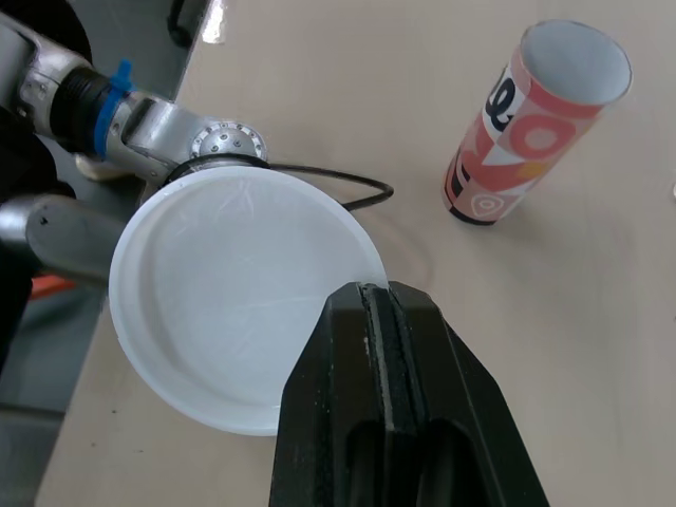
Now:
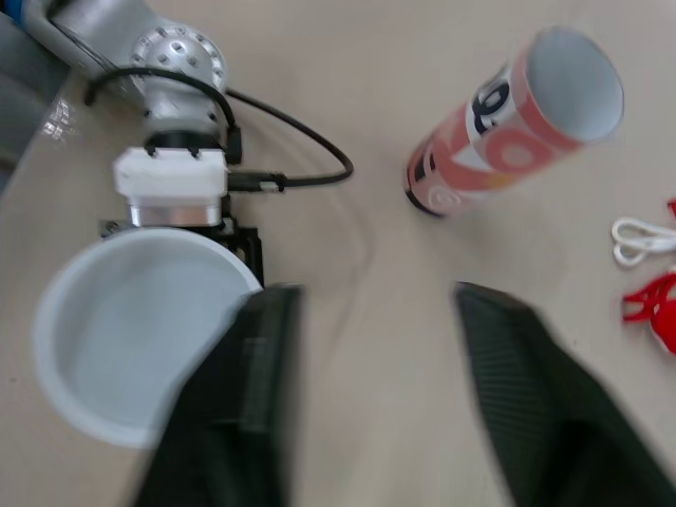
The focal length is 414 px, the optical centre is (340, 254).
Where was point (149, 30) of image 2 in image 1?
[200, 132]
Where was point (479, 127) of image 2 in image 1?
[497, 125]
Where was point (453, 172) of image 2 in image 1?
[487, 175]
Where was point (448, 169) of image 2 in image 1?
[482, 174]
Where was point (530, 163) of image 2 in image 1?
[556, 141]
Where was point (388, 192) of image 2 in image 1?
[432, 214]
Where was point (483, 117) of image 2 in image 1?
[498, 116]
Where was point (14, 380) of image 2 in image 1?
[138, 450]
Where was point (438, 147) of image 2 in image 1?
[467, 157]
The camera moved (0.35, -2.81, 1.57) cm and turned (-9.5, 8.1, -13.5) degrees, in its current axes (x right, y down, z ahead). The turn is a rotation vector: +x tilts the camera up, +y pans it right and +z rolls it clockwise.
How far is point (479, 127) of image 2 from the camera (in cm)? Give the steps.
In image 1: (497, 125)
Lens distortion: small
Without the rotation = (497, 125) rotated by (9.5, -8.1, 13.5) degrees = (474, 89)
Disparity in y = 89 - 127 = -38 px
Pixels from centre = 89 - 254 = -165 px
Depth = (focal length · move down - pixels from centre · move ahead) / disparity = (414 · (-2.81) - (-165) · 1.57) / (-38) = (-1163.34 - (-259.05)) / (-38) = -904.29 / (-38) = 23.8 cm
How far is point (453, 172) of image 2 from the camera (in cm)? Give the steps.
In image 1: (487, 175)
Lens distortion: small
Without the rotation = (487, 175) rotated by (9.5, -8.1, 13.5) degrees = (451, 137)
Disparity in y = 137 - 172 = -35 px
Pixels from centre = 137 - 254 = -117 px
Depth = (focal length · move down - pixels from centre · move ahead) / disparity = (414 · (-2.81) - (-117) · 1.57) / (-35) = (-1163.34 - (-183.69)) / (-35) = -979.65 / (-35) = 28.0 cm
